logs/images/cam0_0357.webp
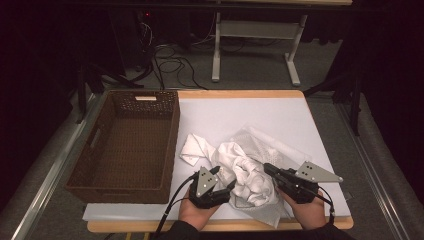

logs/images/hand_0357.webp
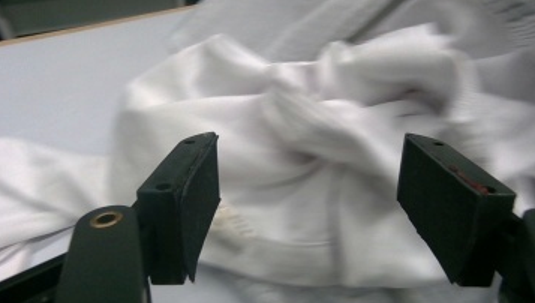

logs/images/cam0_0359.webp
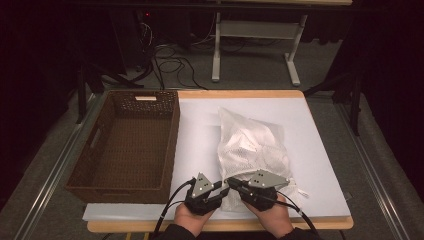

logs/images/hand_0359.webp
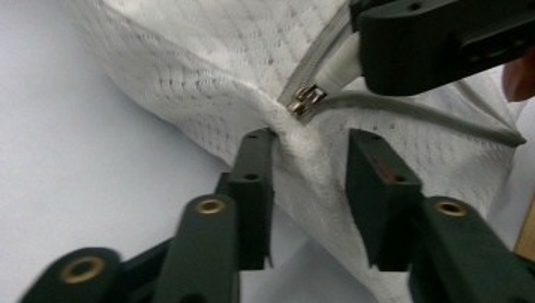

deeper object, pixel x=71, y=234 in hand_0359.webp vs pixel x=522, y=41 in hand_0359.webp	pixel x=71, y=234 in hand_0359.webp
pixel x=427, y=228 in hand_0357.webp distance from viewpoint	3.1 in
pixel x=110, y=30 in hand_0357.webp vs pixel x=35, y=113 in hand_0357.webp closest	pixel x=35, y=113 in hand_0357.webp
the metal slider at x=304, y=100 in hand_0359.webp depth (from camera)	4.2 in
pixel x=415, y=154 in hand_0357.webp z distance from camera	3.4 in
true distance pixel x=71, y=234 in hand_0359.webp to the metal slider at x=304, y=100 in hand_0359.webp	4.0 in
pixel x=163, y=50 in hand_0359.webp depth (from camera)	4.5 in
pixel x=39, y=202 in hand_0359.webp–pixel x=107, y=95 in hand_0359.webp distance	2.7 in
